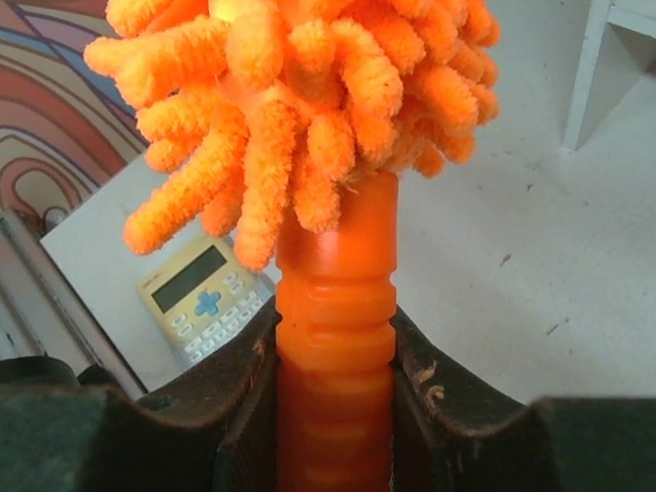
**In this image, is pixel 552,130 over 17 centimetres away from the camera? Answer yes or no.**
yes

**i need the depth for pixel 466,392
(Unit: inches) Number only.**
3.2

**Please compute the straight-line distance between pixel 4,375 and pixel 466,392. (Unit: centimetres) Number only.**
23.8

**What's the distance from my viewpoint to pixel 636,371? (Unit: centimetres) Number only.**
30.1

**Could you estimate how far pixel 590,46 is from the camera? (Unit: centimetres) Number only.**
30.7

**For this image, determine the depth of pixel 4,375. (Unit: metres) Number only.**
0.245

